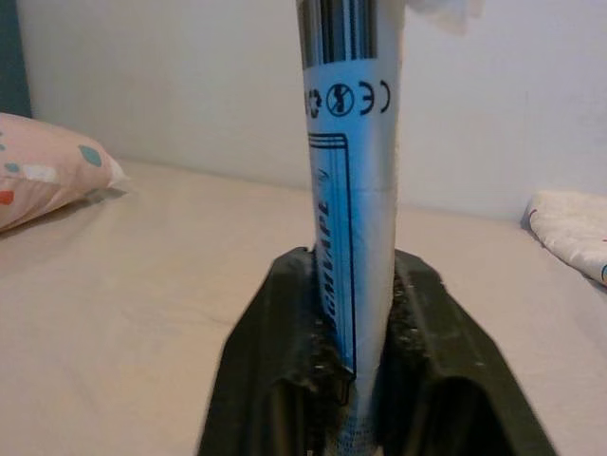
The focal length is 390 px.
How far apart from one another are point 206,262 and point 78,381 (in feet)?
0.761

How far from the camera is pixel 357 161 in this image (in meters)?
0.061

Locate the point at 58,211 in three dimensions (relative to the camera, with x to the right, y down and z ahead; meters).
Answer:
(-0.402, -0.020, 0.634)

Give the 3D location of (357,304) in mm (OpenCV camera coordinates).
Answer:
(9, 13, 64)

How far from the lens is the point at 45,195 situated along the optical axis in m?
0.559

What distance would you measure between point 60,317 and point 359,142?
1.352ft

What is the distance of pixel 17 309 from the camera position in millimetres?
382

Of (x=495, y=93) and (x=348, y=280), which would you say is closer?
(x=348, y=280)

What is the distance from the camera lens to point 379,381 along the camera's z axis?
6.7 centimetres

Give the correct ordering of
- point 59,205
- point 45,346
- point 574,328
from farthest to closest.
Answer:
point 59,205, point 574,328, point 45,346

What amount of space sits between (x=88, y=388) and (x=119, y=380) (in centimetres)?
2.1

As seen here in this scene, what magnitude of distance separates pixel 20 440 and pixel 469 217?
0.859 meters

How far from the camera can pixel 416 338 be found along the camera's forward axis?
0.200 ft

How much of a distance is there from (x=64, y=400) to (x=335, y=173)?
316 millimetres

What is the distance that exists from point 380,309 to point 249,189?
2.722 ft

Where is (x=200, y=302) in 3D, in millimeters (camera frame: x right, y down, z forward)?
(-112, 87, 425)

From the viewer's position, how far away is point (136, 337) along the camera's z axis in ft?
1.175

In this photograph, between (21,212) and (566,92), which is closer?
(21,212)

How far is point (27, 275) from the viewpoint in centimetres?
44.1

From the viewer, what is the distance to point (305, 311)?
6.6cm

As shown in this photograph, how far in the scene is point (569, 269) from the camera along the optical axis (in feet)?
2.087

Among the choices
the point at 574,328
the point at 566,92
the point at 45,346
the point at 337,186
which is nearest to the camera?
the point at 337,186

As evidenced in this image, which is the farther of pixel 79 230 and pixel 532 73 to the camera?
pixel 532 73
